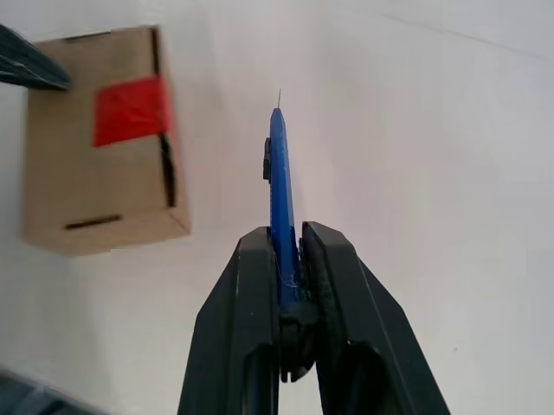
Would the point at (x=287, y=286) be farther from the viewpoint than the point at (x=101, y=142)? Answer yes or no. No.
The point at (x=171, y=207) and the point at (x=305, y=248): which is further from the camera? point at (x=171, y=207)
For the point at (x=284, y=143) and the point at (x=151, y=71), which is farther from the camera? point at (x=151, y=71)
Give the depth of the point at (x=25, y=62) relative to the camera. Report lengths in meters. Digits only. 0.202
